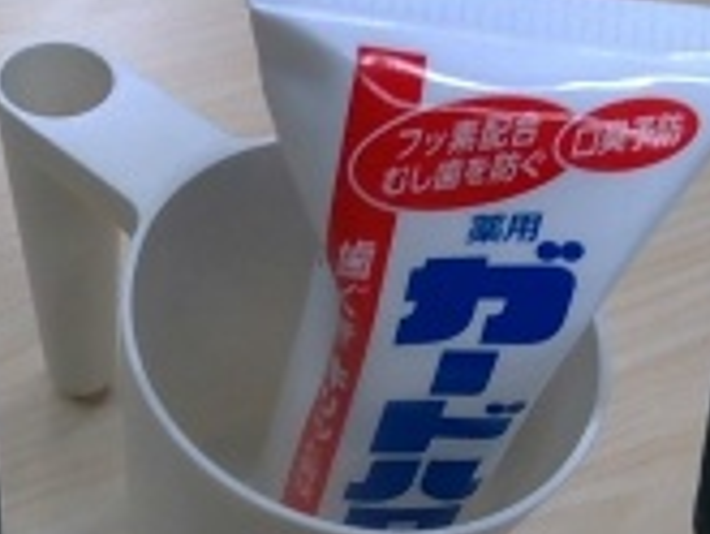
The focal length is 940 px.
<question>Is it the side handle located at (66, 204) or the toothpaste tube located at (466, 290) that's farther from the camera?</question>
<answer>It would be the side handle.</answer>
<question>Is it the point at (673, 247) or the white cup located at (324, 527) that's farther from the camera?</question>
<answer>It would be the point at (673, 247).</answer>
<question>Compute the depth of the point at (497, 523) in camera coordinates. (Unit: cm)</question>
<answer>Roughly 12.5 cm.</answer>
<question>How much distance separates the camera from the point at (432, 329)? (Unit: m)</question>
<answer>It's about 0.122 m away.</answer>
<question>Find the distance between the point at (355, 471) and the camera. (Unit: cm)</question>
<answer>It's roughly 13.6 cm from the lens.</answer>
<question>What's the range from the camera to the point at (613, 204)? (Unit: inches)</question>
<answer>Around 4.6 in.</answer>
